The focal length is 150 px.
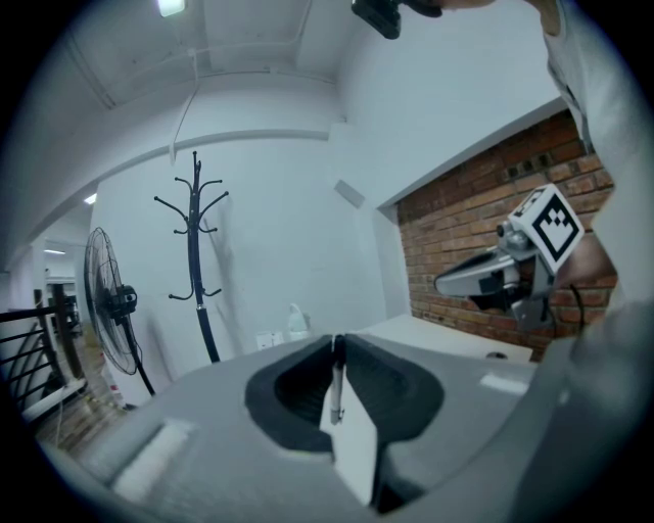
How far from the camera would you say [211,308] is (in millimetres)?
741

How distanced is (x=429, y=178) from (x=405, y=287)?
2.156 ft

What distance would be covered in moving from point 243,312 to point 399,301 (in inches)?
37.20

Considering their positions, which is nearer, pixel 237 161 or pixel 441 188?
pixel 441 188

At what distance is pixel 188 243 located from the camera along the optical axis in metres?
0.556

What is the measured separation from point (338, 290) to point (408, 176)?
0.746 metres

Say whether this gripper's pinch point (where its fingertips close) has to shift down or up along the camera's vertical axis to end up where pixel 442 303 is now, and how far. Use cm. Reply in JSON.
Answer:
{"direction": "down", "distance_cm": 17.7}

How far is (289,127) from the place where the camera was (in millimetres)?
888

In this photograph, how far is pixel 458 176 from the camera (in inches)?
20.61

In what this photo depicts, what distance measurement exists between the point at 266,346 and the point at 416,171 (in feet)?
3.019

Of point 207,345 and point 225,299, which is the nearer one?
point 207,345

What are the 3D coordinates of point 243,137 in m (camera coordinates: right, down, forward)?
(-0.621, -0.877, 0.836)

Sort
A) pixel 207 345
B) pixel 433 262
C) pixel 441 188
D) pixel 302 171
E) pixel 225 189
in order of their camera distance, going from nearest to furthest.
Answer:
pixel 207 345
pixel 441 188
pixel 433 262
pixel 225 189
pixel 302 171

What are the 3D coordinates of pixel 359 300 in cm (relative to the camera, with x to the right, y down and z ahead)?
(18.3, 26.5, 98.7)

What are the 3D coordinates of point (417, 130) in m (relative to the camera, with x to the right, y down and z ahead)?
(0.387, -0.587, 0.516)

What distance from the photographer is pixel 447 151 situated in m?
0.434

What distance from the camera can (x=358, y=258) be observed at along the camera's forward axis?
1.012 meters

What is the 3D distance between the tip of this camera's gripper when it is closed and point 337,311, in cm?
87.5

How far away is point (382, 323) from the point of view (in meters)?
0.686

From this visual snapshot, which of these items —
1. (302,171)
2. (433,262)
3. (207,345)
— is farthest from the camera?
(302,171)

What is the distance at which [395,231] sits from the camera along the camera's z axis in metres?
0.956

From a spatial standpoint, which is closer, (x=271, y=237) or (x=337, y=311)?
(x=271, y=237)

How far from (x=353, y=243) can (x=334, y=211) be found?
0.243 metres

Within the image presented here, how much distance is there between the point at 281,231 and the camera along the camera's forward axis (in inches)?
34.95

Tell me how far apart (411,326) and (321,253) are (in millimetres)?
628

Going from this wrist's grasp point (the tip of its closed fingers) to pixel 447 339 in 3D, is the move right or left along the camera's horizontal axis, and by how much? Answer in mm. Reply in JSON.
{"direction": "right", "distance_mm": 392}

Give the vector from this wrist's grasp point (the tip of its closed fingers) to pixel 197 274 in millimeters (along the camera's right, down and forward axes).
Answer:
(-611, 9, 459)
